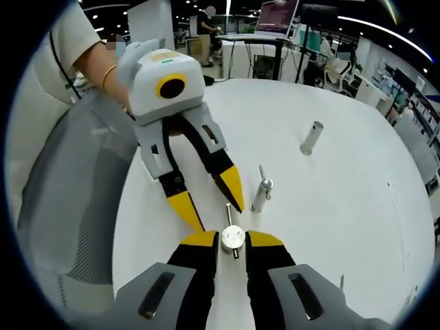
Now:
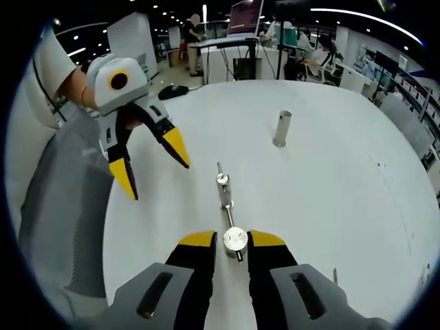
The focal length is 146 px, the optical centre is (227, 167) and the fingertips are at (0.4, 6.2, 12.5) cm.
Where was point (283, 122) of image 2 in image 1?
[314, 132]
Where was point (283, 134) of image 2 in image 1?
[312, 143]
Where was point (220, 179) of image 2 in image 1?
[265, 184]
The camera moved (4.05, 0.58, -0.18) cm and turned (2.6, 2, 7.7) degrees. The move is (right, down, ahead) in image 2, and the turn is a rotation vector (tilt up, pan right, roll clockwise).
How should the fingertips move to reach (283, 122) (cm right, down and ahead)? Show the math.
Match in image 1: (314, 132)
Lens distortion: too large to triangulate
Depth ≈ 21.3 cm
Right of the camera ≈ 8.9 cm
Down from the camera ≈ -7.3 cm
From the fingertips = (right, down, depth) - fingertips = (8.9, -7.3, 21.3) - (0.4, 6.2, 12.5) = (8.5, -13.5, 8.8) cm
Between the fingers? no
